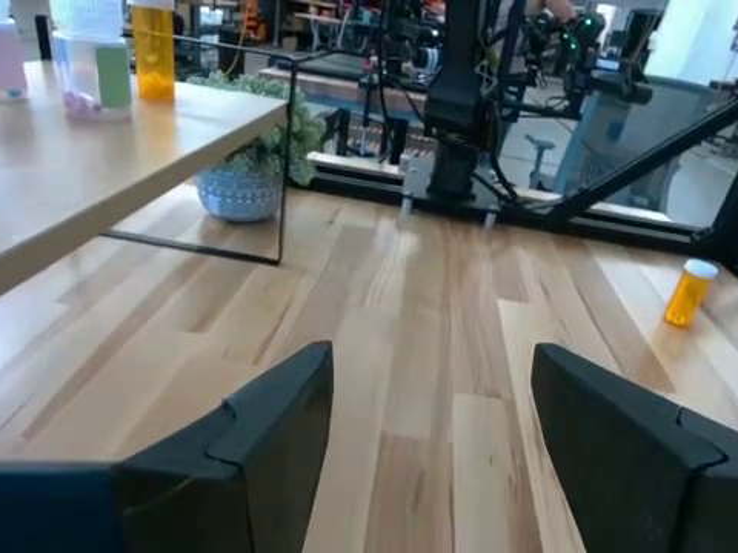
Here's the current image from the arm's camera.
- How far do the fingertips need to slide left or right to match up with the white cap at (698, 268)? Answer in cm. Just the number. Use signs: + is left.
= -26.5
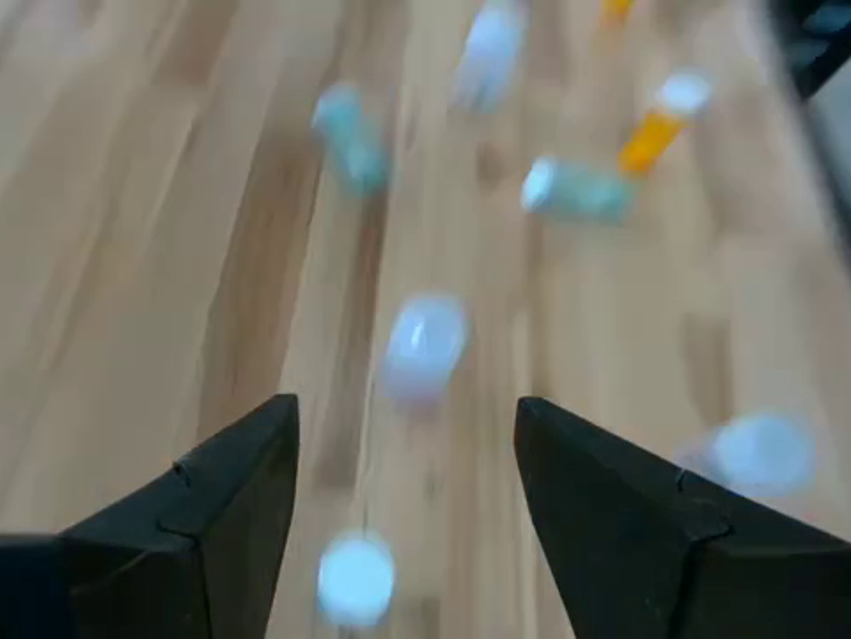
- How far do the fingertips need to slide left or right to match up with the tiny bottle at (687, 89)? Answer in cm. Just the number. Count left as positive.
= -18.8
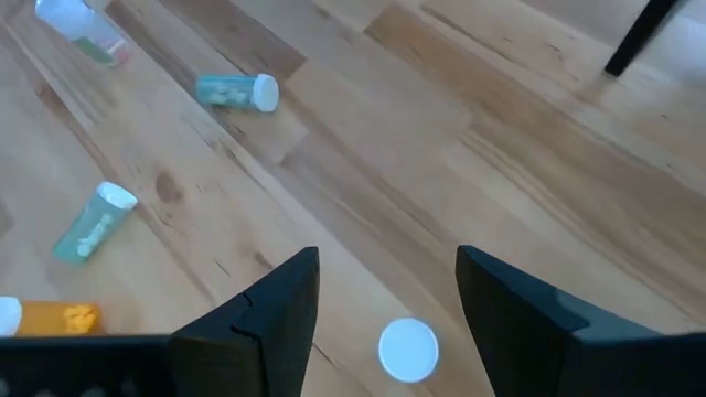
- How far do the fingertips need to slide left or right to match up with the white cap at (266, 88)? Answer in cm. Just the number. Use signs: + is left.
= 8.2
